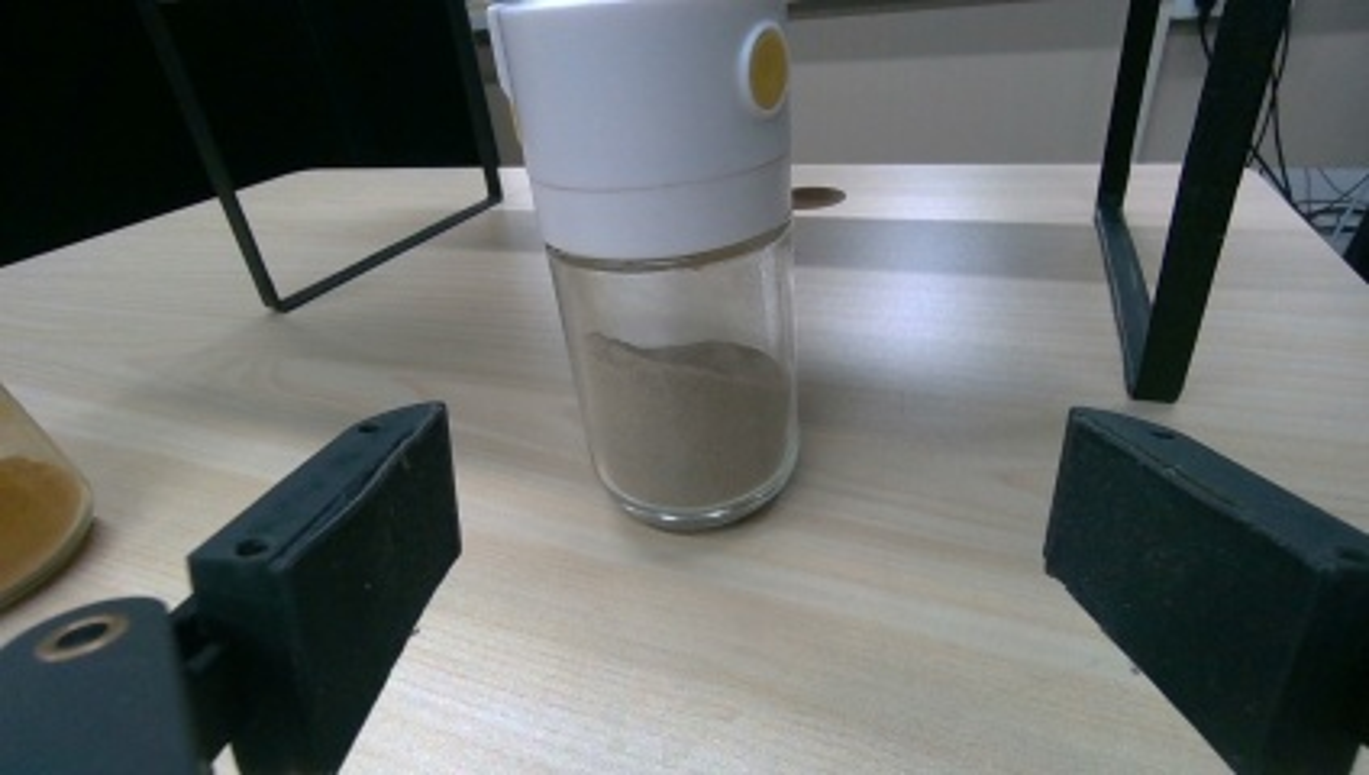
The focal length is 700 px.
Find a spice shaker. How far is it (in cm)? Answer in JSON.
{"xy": [644, 82], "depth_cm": 16.0}
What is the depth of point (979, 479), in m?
0.255
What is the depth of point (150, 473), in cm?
29.7
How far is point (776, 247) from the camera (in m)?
0.200
